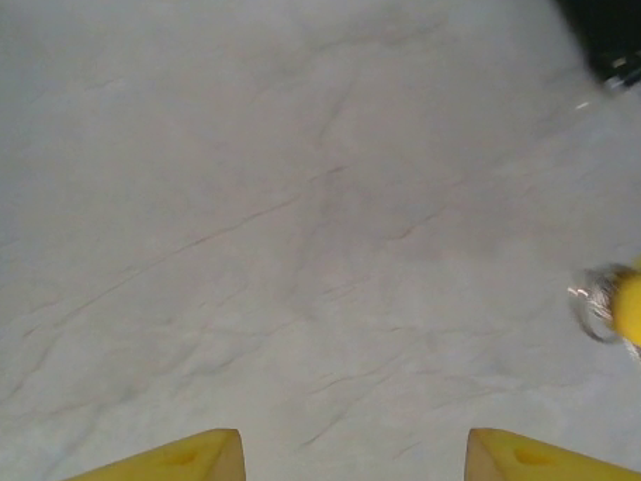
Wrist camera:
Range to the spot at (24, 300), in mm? 199 mm
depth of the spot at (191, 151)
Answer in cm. 25.8 cm
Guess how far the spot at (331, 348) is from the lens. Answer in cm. 26.0 cm
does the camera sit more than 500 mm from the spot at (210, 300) no
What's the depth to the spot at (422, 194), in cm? 33.5 cm
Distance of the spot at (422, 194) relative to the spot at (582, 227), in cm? 17.5 cm
